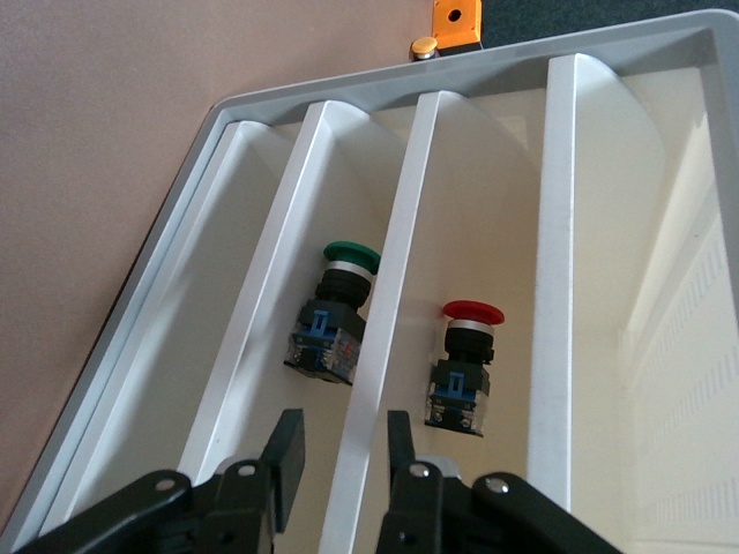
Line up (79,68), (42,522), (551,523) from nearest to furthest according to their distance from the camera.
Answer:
(551,523) → (42,522) → (79,68)

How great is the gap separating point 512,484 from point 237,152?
0.253 m

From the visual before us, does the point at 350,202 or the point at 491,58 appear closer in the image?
the point at 491,58

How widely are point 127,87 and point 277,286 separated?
0.138 meters

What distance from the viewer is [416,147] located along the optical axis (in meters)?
0.229

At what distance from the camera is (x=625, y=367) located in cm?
42.7

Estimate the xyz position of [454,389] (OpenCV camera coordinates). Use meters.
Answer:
(0.048, 0.063, 0.262)

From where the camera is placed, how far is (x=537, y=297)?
0.158 metres

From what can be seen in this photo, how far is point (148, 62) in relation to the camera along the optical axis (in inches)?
9.91

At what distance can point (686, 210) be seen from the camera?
261 mm

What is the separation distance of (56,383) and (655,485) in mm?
376

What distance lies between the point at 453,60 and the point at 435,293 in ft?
0.416

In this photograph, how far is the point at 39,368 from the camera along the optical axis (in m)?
0.203

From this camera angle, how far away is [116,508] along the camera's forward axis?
0.100 metres

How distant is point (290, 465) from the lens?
0.452ft

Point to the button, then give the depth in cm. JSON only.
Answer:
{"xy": [469, 365], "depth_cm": 26.4}

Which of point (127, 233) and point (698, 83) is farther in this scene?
point (127, 233)

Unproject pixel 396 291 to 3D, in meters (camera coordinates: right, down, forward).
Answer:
(0.010, 0.004, 0.192)
